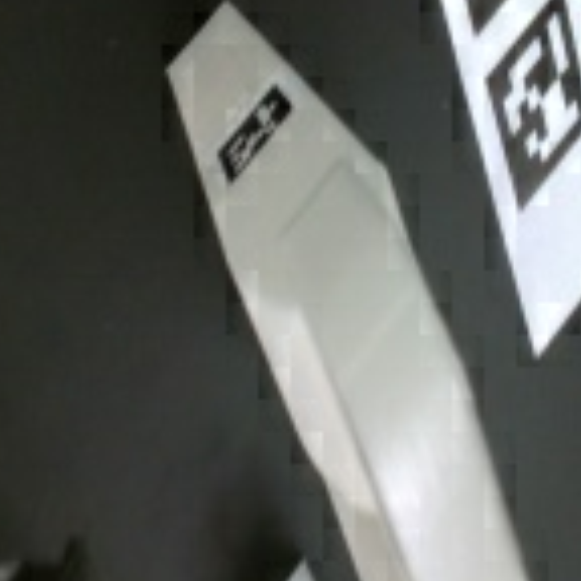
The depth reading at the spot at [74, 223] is 269 mm.
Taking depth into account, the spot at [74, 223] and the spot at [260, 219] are 148 mm apart.
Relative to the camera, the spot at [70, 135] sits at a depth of 262 mm.
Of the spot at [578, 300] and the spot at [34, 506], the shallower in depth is the spot at [34, 506].
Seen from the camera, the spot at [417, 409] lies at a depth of 79 mm.
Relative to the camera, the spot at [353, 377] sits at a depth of 79 mm.
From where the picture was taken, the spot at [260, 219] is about 146 mm away.
